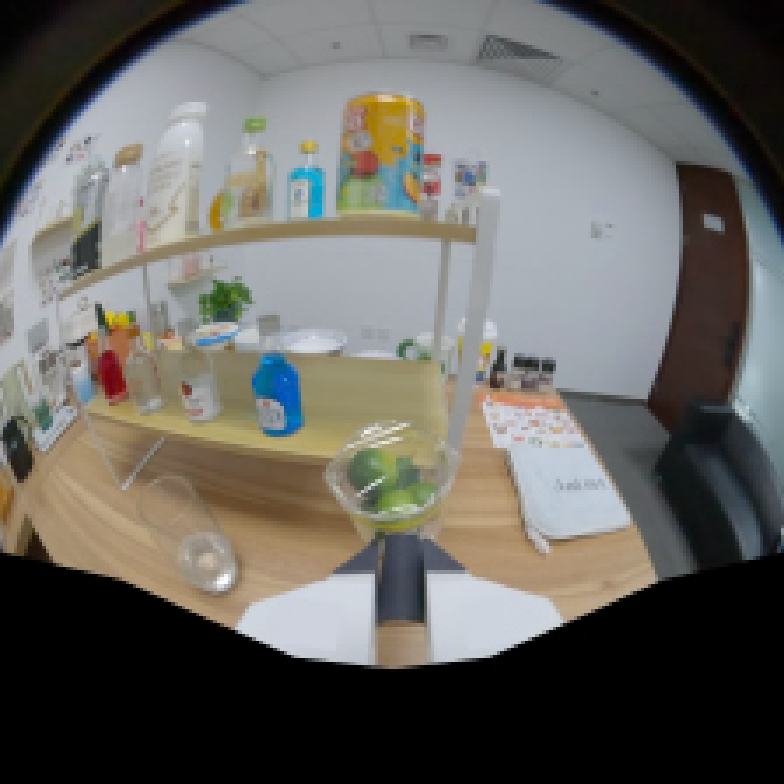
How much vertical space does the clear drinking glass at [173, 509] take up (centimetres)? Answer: Approximately 13.6 cm
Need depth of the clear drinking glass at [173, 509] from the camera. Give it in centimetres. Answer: Approximately 22.6 cm
